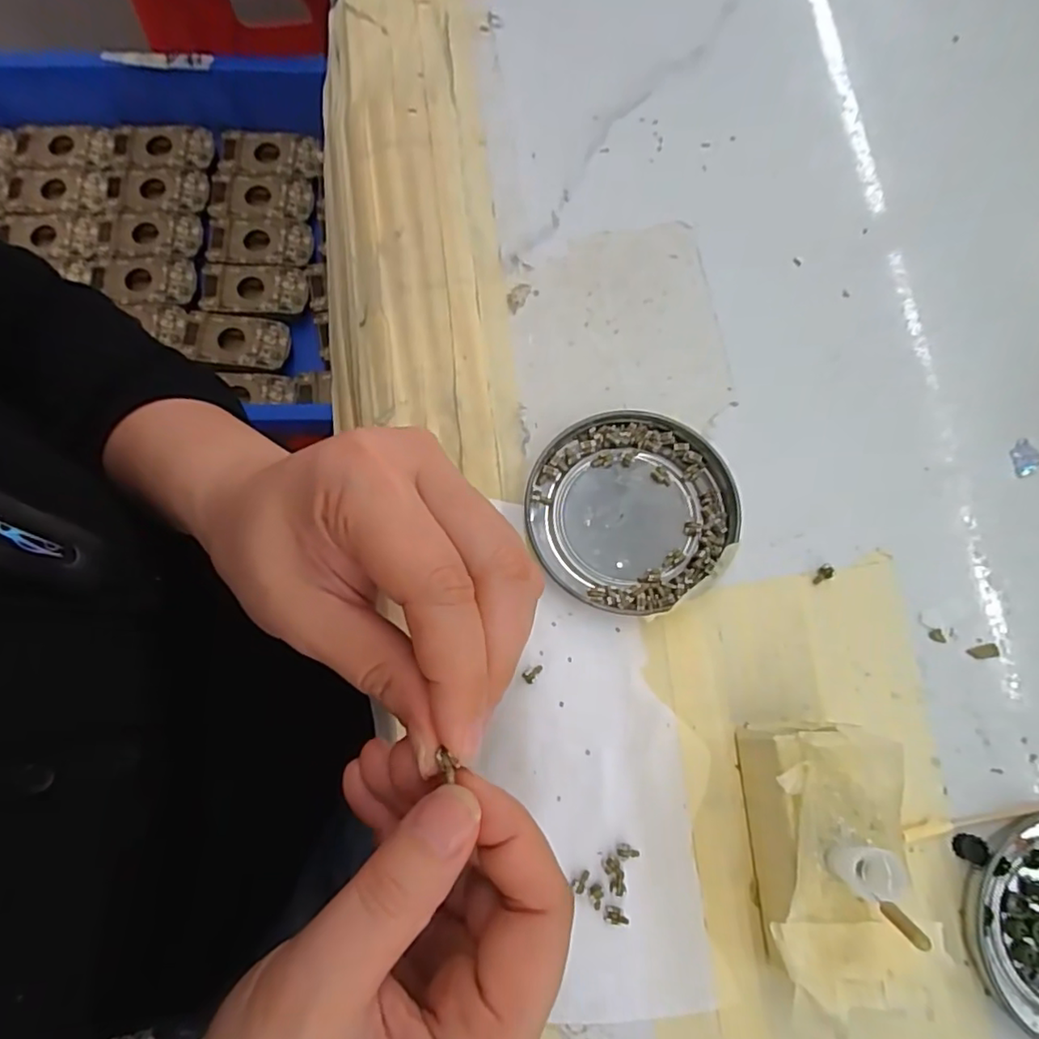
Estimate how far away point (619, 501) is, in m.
0.233
